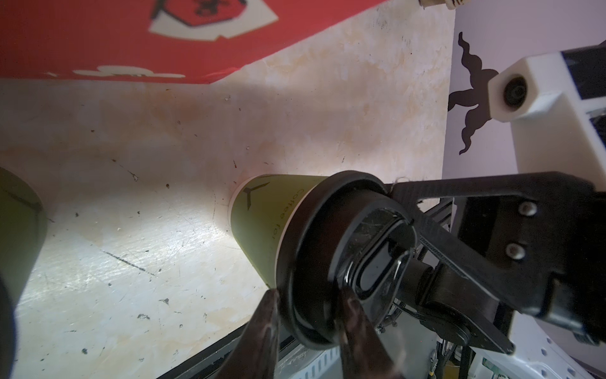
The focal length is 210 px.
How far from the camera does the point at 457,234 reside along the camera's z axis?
0.150 meters

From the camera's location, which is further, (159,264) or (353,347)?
(159,264)

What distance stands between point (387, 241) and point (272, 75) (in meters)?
0.160

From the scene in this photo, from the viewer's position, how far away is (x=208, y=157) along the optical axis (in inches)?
6.54

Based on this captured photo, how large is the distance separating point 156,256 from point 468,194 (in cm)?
20.4

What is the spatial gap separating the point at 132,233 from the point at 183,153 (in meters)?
0.059

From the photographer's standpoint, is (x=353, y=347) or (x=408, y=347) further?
(x=408, y=347)

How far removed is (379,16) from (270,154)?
23.0 cm

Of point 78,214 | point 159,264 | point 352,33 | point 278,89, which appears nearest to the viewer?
point 78,214

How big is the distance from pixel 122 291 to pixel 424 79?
470 mm

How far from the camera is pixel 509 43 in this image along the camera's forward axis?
40.8 cm

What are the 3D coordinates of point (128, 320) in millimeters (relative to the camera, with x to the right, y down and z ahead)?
(-120, 84, 152)

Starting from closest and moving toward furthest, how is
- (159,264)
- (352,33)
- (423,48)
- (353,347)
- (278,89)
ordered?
(353,347) → (159,264) → (278,89) → (352,33) → (423,48)

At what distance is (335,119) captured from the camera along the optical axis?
0.245 metres

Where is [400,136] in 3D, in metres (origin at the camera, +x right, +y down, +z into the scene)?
(0.159, -0.081, 0.342)

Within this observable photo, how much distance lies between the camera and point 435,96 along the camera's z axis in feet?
1.323

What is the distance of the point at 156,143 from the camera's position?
5.67 inches

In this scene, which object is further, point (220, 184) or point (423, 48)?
point (423, 48)

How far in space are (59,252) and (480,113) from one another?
67.0 centimetres

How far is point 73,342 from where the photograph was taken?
13.7 cm

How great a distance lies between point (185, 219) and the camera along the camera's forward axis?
163 millimetres

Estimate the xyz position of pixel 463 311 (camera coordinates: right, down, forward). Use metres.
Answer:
(0.177, 0.126, 0.238)

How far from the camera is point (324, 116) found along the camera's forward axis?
23.3 cm
